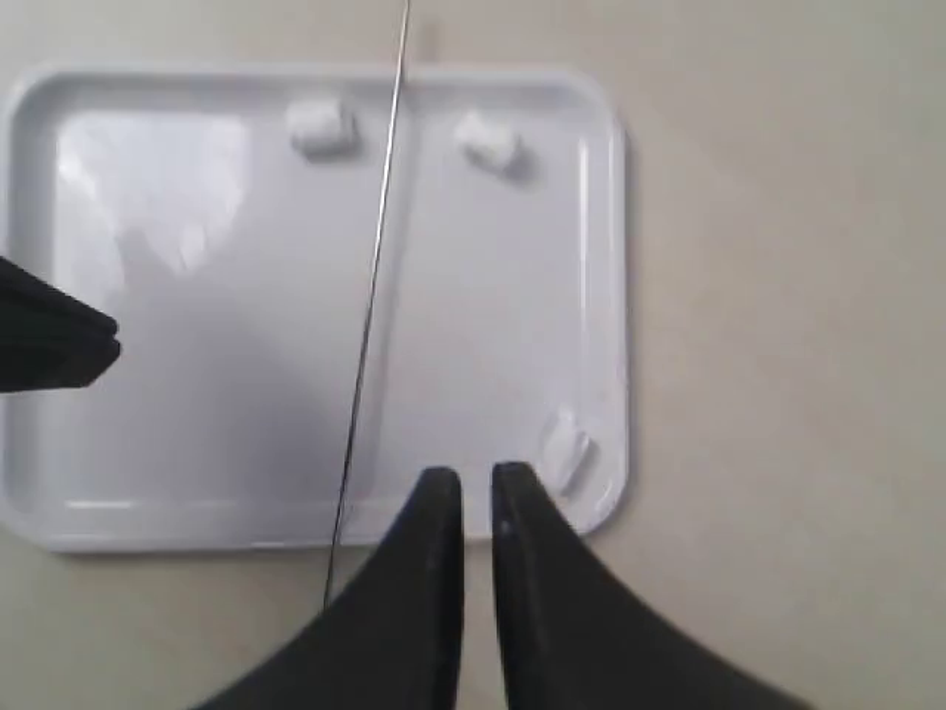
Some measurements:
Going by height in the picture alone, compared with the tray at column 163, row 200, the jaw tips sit lower.
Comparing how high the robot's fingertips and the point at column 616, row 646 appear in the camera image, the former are higher.
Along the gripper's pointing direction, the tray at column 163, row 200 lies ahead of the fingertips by 22.1 cm.
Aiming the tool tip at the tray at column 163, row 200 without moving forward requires 13.4 cm to the left and 1.2 cm up.
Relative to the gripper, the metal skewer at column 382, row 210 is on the left.
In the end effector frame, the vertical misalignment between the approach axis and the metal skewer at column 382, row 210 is 0.7 cm up.
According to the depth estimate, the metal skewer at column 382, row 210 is 32.6 cm from the camera.
